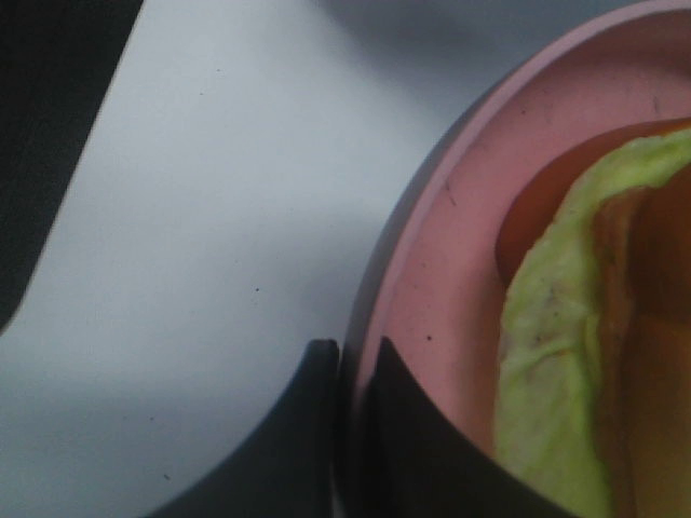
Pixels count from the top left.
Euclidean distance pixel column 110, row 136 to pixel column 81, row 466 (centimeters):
15
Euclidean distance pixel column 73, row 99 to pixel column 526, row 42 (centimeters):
30
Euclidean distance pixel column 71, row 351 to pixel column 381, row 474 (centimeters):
22
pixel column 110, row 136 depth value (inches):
10
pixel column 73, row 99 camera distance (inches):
10
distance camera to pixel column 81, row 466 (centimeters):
25
